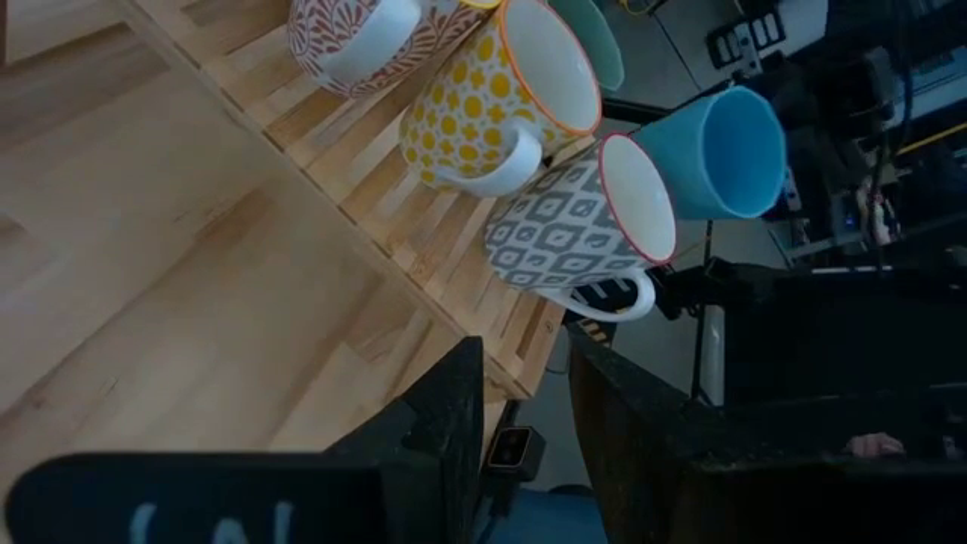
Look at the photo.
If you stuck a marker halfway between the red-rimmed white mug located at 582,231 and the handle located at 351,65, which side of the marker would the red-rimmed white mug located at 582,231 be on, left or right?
right

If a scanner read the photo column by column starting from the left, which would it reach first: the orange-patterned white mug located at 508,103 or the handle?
the handle

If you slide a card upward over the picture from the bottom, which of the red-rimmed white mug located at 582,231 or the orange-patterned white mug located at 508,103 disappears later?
the orange-patterned white mug

